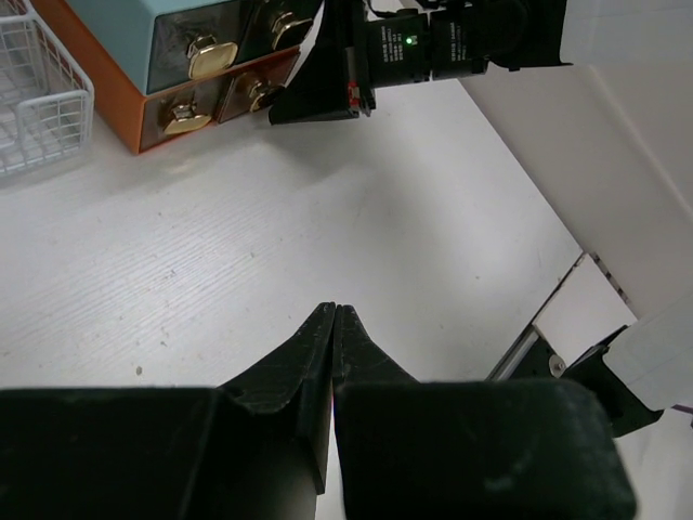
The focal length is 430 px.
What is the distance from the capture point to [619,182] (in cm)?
55.9

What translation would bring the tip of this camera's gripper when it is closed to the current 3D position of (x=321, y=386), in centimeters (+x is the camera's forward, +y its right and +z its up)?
(-6.7, 0.0, -0.7)

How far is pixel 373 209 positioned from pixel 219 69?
0.702ft

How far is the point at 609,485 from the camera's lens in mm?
30

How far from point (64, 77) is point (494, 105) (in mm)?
530

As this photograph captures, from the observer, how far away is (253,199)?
1.292 feet

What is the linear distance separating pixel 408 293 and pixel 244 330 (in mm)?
177

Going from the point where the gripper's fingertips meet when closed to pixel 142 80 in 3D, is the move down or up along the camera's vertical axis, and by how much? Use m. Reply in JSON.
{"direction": "up", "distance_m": 0.139}

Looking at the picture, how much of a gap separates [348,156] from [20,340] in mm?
335

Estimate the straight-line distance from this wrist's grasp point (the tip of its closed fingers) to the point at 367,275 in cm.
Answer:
27.6

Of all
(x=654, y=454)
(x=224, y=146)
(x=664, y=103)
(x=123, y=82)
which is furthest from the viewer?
(x=654, y=454)

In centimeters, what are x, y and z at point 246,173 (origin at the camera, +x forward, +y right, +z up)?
(40.0, -9.8, 8.7)

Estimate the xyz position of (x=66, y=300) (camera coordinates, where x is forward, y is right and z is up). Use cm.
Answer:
(29.4, -19.8, -2.4)

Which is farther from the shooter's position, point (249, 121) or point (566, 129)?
point (566, 129)

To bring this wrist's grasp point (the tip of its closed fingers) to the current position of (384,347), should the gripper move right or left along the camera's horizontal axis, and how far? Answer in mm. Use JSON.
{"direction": "right", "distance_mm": 39}

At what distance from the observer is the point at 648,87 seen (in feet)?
1.612

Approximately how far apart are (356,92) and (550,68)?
336 mm

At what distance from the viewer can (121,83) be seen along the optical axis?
0.978 ft

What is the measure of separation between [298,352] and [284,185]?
1.106ft

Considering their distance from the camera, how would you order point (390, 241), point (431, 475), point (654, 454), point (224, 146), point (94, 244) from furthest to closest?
point (654, 454)
point (390, 241)
point (224, 146)
point (94, 244)
point (431, 475)

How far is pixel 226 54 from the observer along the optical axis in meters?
0.291

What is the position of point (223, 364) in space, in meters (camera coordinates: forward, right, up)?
(0.329, -0.098, -0.076)

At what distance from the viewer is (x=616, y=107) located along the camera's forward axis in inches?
20.51

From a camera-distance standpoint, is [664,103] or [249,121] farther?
[664,103]

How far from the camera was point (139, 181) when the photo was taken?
1.142 feet

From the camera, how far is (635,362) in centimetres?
31.1

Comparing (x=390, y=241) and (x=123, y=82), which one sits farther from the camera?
(x=390, y=241)
